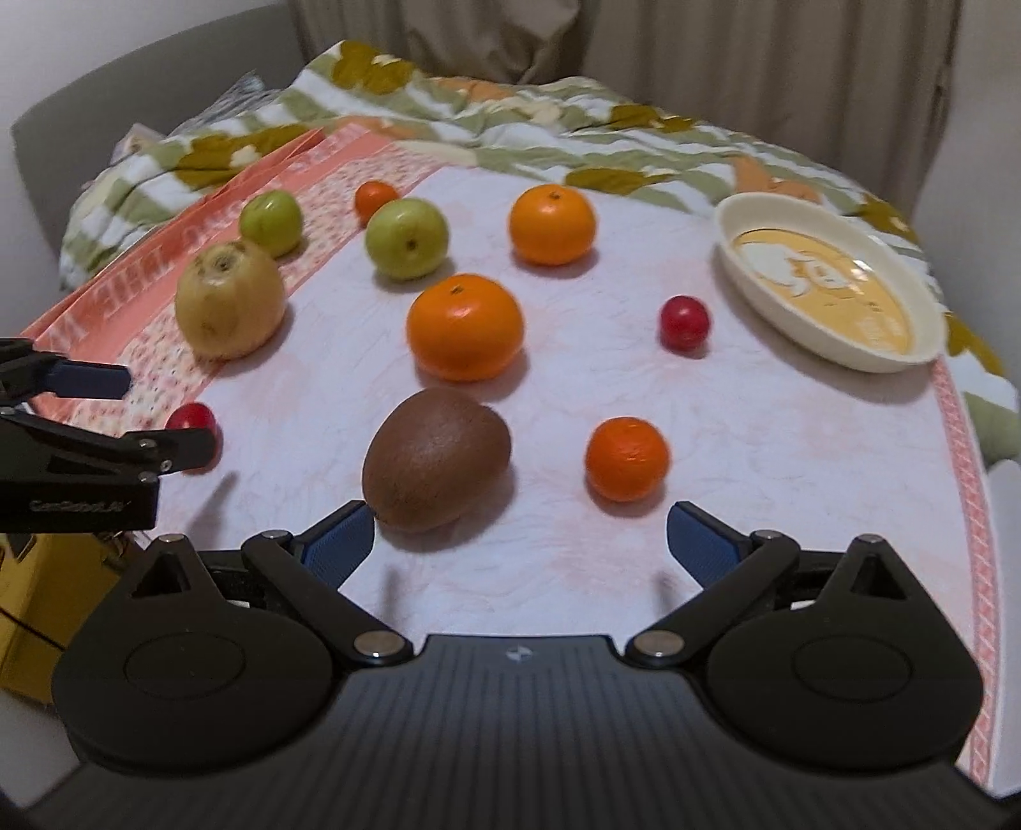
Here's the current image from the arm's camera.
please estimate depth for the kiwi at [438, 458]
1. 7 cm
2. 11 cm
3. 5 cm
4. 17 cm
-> 4. 17 cm
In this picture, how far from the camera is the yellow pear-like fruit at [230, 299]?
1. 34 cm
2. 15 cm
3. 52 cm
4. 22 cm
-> 4. 22 cm
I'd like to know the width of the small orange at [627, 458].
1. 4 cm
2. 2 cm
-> 1. 4 cm
